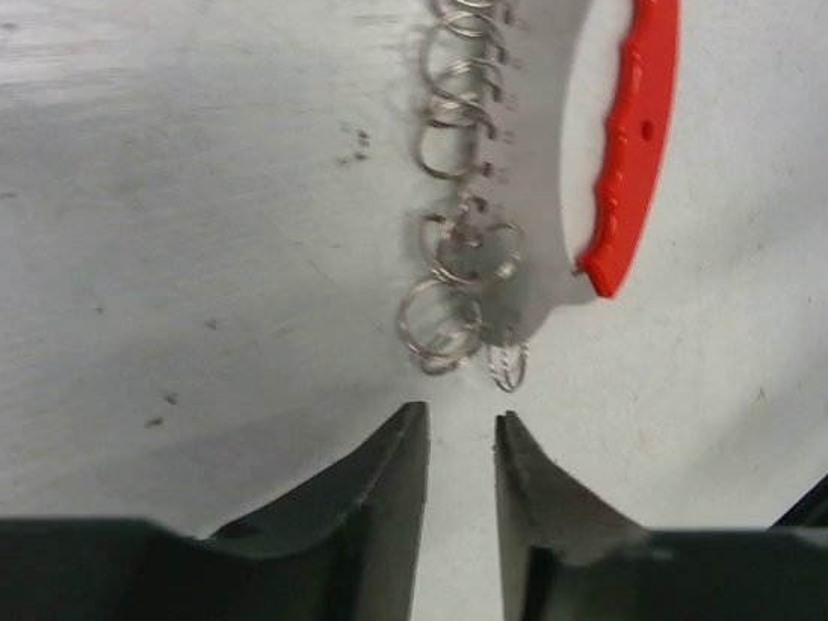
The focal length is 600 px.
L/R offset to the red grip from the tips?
Right by 2.3 inches.
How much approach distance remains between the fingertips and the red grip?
4.3 inches.
